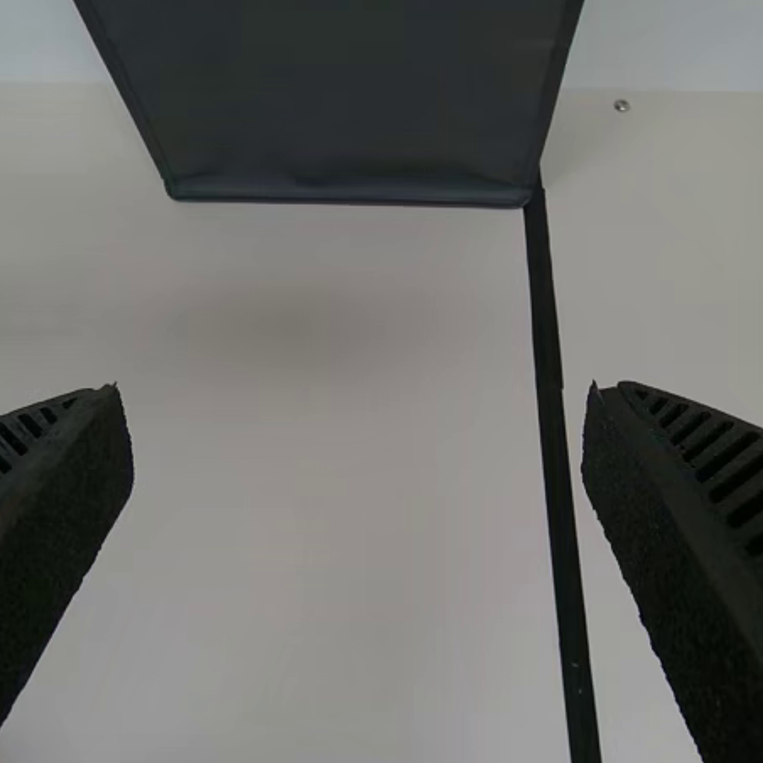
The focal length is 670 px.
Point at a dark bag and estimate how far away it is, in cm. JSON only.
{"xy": [353, 108], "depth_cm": 45.6}
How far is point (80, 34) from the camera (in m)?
0.55
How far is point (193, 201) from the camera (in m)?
0.54
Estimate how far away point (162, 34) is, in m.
0.40
